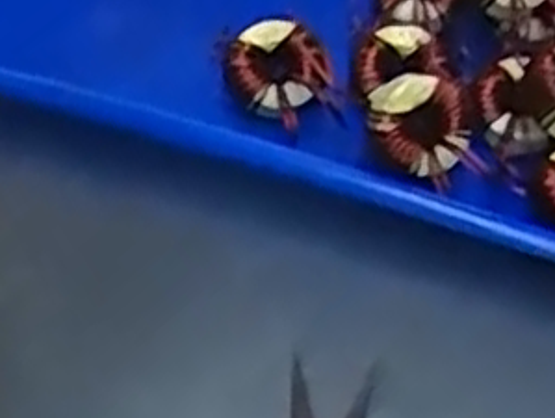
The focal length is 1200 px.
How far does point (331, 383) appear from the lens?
40.9 centimetres

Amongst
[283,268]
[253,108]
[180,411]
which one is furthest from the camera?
[253,108]

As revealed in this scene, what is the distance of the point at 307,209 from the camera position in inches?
18.11

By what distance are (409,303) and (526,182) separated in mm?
69

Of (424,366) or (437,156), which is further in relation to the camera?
(437,156)

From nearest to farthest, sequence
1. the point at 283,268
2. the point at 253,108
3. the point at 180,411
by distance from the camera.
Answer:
the point at 180,411 → the point at 283,268 → the point at 253,108

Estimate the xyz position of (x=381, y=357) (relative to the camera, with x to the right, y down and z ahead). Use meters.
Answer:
(0.036, 0.051, 0.414)

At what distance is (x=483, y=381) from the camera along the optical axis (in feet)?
1.365

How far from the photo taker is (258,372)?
0.414 m

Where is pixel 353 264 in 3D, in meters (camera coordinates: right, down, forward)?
(0.028, 0.020, 0.440)

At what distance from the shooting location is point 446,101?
457mm

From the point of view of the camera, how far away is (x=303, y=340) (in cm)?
42.0

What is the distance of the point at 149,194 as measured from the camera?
18.78 inches

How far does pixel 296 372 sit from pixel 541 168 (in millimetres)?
124

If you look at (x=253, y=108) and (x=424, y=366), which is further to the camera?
(x=253, y=108)

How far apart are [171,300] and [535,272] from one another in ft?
0.436

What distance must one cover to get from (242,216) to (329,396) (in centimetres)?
9.0

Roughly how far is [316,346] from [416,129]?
103 millimetres

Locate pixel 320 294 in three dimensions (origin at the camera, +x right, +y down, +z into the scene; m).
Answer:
(0.015, 0.031, 0.432)

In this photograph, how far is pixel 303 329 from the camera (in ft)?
1.389

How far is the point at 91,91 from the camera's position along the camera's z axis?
481mm
